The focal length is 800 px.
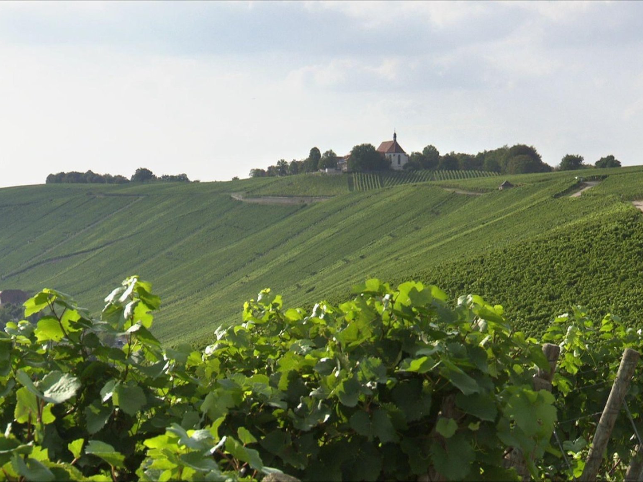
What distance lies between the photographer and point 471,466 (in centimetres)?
242

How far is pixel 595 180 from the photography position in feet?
236

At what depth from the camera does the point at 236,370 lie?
10.6 feet

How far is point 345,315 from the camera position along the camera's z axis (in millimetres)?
2802

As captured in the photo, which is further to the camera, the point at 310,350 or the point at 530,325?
the point at 530,325

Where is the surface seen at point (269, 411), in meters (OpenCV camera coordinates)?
(-0.17, 0.56, 2.62)

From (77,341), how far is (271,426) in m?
0.67

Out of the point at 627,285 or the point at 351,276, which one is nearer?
the point at 627,285

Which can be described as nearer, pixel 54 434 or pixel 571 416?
pixel 54 434

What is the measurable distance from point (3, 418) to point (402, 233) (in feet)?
227

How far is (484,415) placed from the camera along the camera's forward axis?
2315 millimetres

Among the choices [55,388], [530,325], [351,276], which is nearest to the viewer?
[55,388]

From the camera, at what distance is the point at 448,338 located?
2539mm

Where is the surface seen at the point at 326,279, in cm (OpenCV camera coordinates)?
(38, 297, 6139)

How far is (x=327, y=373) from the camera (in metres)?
2.55

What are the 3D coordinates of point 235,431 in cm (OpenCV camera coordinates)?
(-27, 60, 256)

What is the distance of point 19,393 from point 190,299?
7011 centimetres

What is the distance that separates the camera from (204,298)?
230ft

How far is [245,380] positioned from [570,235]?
46.9m

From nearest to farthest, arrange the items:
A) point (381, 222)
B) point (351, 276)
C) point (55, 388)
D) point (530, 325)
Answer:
point (55, 388) < point (530, 325) < point (351, 276) < point (381, 222)

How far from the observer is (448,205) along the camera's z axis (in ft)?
254

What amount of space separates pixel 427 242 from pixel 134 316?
60271mm

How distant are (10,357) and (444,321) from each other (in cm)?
136
